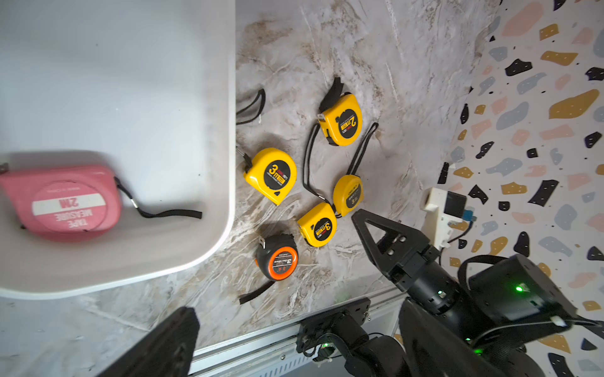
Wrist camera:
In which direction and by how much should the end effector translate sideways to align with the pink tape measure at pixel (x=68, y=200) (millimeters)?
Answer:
179 left
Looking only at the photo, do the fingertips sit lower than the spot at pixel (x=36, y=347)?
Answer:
no
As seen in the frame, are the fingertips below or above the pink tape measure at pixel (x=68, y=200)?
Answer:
below
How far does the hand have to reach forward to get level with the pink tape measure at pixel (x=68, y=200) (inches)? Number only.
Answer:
3.3
